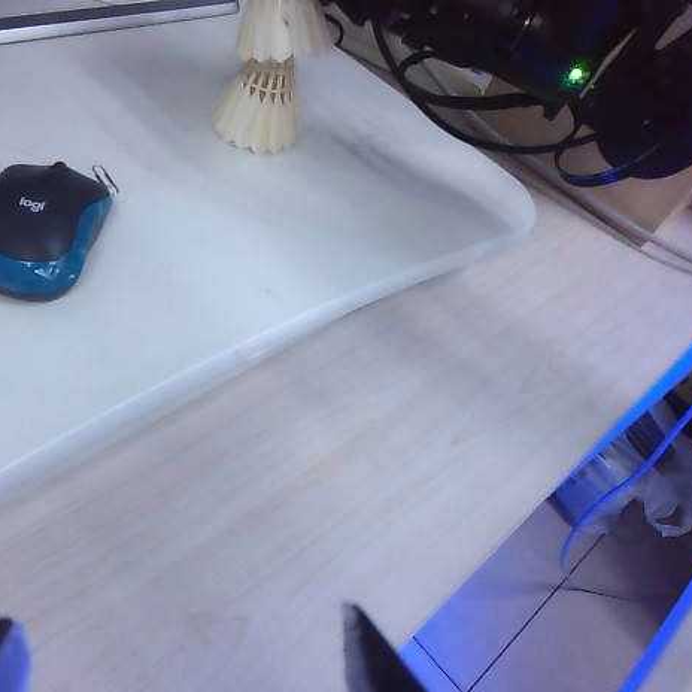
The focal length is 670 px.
### How wide does the badminton ball at (254, 115) measure?
(A) 10.1 cm (B) 5.3 cm (C) 2.8 cm
B

### Which one's nearer, the badminton ball at (254, 115) or the mouse?
(A) the badminton ball (B) the mouse
B

### Could you work out the distance between the badminton ball at (254, 115) and the mouse at (38, 219)?
(A) 35.1 cm (B) 9.9 cm (C) 66.4 cm (D) 18.6 cm
D

